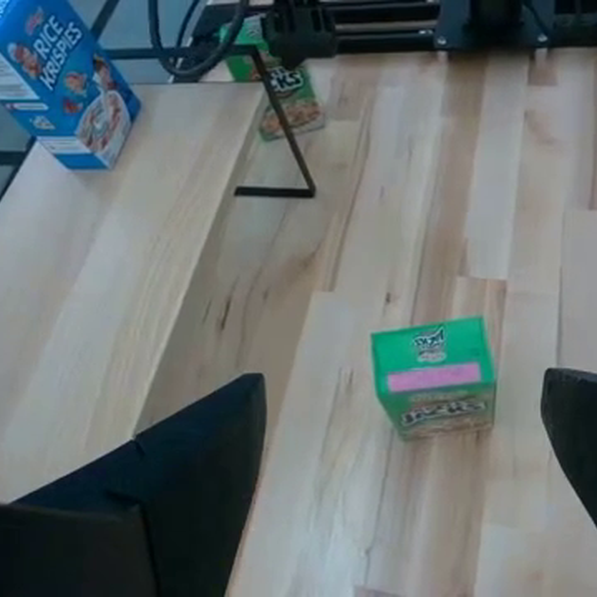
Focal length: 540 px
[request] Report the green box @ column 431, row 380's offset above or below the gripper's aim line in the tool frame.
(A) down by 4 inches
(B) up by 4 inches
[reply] (A) down by 4 inches
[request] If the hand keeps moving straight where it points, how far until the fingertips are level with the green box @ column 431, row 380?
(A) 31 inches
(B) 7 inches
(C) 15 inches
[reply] (B) 7 inches
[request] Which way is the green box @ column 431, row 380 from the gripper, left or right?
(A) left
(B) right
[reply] (B) right
